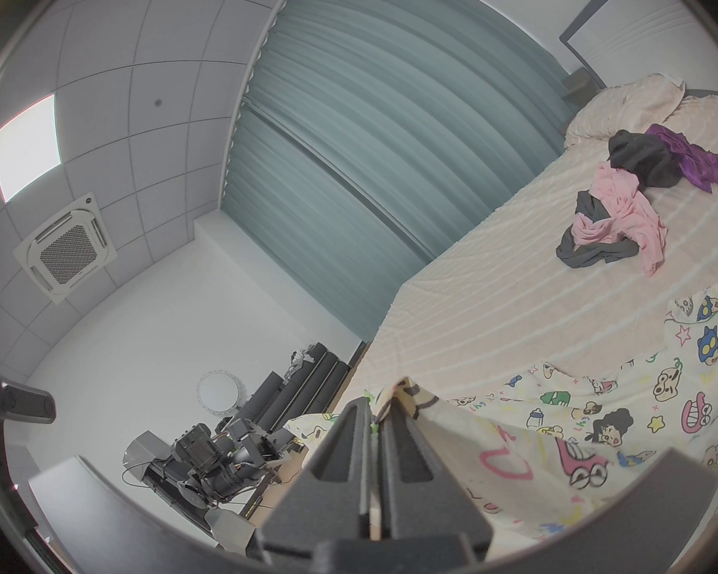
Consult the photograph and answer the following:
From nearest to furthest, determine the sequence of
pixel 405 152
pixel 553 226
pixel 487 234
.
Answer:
1. pixel 553 226
2. pixel 487 234
3. pixel 405 152

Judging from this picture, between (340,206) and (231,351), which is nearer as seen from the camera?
(340,206)

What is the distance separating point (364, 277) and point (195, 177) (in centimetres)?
235.3

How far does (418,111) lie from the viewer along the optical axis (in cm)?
119.1

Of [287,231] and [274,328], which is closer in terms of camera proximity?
[287,231]

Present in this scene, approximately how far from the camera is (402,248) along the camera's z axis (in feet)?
6.04

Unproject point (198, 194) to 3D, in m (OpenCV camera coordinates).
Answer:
(-2.081, -1.191, 2.269)

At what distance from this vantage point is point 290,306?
104.31 inches

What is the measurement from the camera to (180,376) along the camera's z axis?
189.9 cm

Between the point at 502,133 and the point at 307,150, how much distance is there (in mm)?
1573

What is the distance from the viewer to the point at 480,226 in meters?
1.15

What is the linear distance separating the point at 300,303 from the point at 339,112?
216.1 centimetres

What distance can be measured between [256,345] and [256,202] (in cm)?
177.1

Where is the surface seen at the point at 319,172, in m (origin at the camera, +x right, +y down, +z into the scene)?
(-0.364, -1.034, 1.796)

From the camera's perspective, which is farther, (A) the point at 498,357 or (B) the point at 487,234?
(B) the point at 487,234

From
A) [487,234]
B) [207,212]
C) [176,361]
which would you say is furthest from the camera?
[207,212]

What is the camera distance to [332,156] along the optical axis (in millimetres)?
1661

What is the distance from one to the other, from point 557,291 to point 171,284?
3547 mm

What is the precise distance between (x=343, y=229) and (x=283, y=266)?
118.8 cm

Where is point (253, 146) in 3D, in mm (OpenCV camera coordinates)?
(-1158, -1522, 1948)

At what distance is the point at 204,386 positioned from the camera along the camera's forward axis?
1.96 meters

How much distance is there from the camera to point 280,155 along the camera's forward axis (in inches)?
73.57

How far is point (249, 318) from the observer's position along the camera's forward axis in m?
2.64
